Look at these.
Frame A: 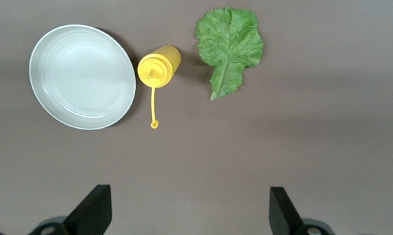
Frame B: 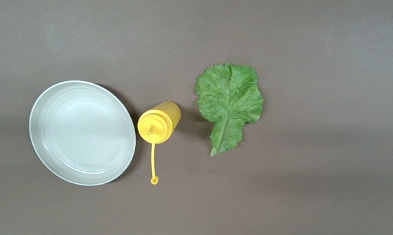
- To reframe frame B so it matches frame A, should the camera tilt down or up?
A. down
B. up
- A
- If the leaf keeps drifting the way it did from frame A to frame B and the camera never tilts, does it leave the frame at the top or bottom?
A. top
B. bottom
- B
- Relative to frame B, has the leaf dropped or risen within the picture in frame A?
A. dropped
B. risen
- B
